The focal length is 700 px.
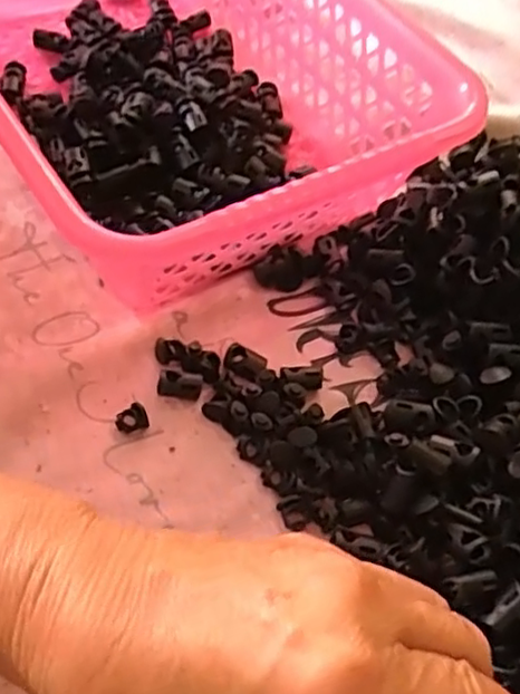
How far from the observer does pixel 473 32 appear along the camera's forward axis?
0.516m

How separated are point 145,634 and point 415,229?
0.257 metres

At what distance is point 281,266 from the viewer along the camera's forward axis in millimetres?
364

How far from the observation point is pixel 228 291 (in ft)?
1.156

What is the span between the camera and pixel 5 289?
1.108 ft

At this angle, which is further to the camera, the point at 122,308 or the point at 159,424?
the point at 122,308

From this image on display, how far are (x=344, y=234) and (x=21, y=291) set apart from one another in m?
0.171

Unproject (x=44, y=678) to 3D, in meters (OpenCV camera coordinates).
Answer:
(-0.056, 0.085, 0.168)

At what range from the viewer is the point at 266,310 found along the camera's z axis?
1.168ft

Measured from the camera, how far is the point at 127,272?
297mm

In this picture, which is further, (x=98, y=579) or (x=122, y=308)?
(x=122, y=308)

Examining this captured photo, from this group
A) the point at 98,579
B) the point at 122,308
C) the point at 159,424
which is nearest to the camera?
the point at 98,579

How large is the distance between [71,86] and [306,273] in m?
0.187

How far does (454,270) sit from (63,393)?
197 mm

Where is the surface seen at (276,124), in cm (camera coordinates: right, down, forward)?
(0.6, -12.4, 41.5)

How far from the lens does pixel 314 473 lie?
29.2cm

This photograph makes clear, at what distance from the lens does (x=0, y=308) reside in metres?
0.331

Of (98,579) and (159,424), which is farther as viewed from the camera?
(159,424)

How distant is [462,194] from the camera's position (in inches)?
14.63

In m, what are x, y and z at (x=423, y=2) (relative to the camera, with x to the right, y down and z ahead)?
(0.110, -0.237, 0.534)

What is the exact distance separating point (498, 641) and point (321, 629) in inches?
4.63

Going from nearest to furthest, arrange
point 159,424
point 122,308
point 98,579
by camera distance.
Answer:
1. point 98,579
2. point 159,424
3. point 122,308

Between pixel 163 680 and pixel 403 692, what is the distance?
0.190 feet
